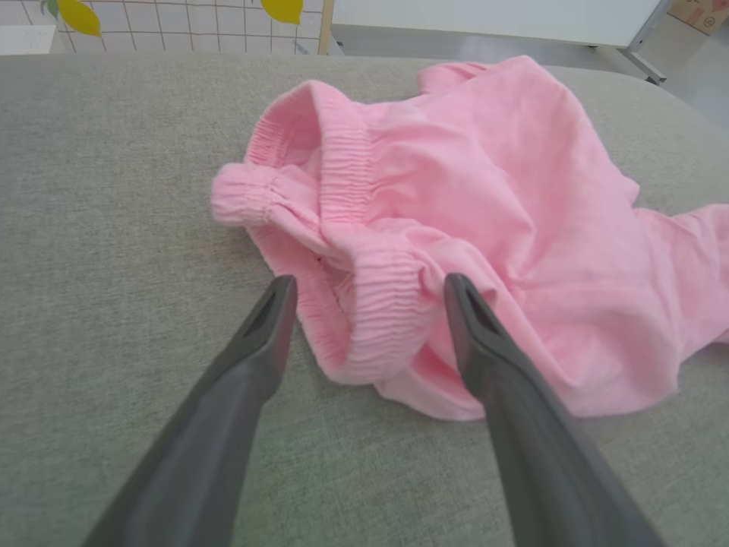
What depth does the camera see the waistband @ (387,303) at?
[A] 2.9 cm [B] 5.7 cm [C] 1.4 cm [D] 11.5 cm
D
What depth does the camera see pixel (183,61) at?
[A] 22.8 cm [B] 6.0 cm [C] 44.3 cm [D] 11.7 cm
A
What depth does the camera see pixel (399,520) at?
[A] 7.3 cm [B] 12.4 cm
B
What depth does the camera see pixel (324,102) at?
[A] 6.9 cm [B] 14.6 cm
B
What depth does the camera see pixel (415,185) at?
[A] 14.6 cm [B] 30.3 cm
A
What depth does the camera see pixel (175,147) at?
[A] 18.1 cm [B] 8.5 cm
A
